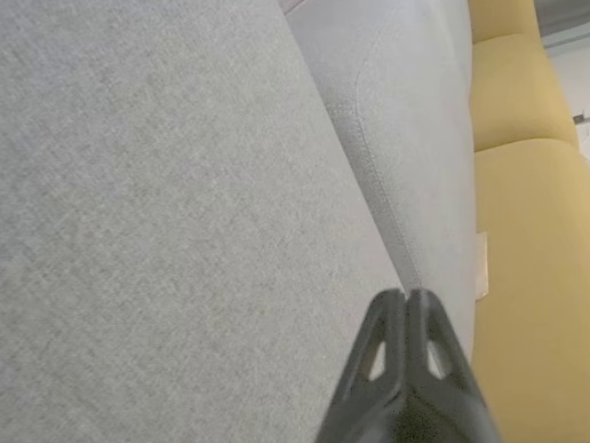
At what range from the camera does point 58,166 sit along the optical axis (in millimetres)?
186

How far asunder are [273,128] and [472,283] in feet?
2.577

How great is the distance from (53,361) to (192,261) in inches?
2.74

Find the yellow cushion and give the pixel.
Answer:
(574, 358)

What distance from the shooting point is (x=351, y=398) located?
0.252 ft

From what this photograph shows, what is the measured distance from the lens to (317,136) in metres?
0.388

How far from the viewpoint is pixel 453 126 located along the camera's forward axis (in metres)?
1.089

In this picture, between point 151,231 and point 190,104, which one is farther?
point 190,104

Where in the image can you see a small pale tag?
[480,264]

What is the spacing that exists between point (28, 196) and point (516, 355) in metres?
0.933

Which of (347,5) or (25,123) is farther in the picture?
(347,5)

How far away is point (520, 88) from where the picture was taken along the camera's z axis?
1.943 metres

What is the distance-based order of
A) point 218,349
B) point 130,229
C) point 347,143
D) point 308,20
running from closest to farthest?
point 130,229
point 218,349
point 347,143
point 308,20

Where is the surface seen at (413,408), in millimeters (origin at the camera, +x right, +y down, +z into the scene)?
(16, 25, 73)

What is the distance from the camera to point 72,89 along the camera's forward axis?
0.648 feet

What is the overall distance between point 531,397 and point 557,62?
2.701m

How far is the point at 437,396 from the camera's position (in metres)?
0.073

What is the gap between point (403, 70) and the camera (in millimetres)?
829

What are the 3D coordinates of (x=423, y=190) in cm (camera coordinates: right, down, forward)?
(17.6, -4.4, 75.6)
